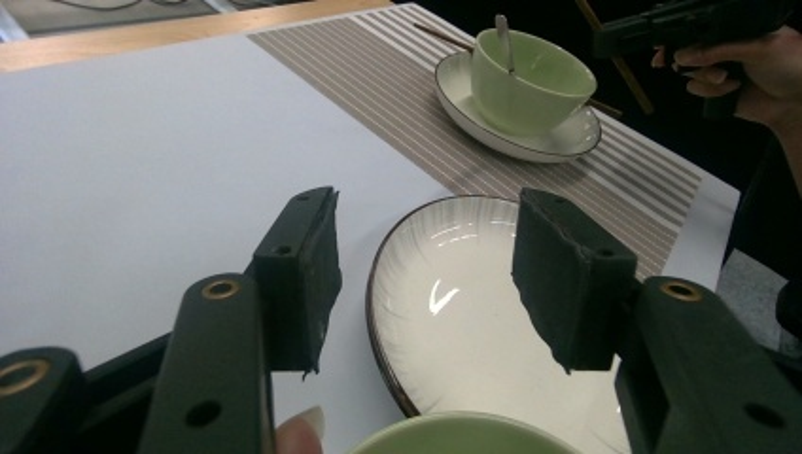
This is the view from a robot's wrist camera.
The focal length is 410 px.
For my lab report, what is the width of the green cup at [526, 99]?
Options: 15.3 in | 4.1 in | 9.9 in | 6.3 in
4.1 in
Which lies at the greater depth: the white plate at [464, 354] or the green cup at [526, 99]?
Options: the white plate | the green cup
the green cup
